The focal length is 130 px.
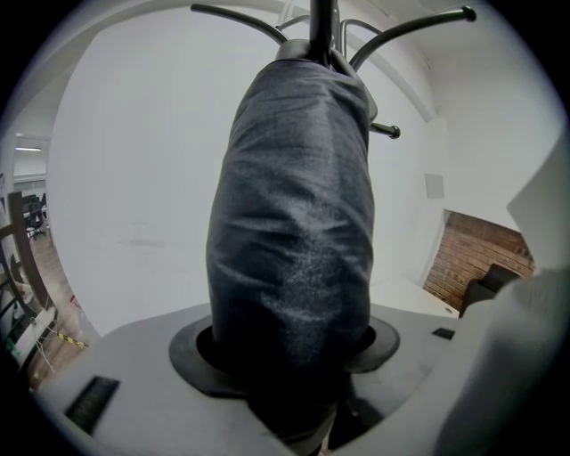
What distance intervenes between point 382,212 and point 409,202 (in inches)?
15.50

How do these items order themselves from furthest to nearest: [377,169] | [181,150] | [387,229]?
1. [387,229]
2. [377,169]
3. [181,150]

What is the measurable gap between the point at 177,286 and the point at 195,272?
10.4 cm

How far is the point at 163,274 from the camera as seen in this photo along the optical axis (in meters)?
0.367

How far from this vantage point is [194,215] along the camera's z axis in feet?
1.208

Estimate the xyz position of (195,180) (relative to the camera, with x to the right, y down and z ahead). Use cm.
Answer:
(-26.7, -14.3, 34.5)

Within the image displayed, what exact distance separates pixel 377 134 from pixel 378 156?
4.48 inches

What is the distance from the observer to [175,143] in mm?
295

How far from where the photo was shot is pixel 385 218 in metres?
0.699

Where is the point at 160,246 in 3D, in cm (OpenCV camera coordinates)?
(-41.1, 6.0, 34.8)

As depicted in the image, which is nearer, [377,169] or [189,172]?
[189,172]

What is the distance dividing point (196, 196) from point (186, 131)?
0.206 m

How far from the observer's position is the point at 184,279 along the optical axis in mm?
398

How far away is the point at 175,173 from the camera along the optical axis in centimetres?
32.0

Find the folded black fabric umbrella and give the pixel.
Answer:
(294, 222)

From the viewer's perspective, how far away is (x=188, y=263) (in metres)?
0.392

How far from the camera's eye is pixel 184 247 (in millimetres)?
378

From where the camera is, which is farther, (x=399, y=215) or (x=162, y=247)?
(x=399, y=215)
